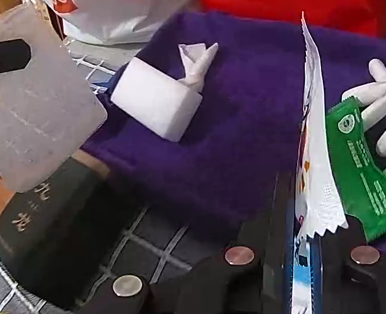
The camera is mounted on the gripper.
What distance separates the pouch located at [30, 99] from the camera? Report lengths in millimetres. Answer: 222 mm
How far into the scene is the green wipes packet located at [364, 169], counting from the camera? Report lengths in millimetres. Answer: 238 mm
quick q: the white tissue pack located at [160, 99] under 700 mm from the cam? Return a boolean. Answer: True
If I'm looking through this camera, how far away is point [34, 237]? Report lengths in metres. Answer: 0.251 m
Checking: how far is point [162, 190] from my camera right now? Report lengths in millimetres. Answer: 272 mm
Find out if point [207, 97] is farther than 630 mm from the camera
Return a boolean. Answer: False
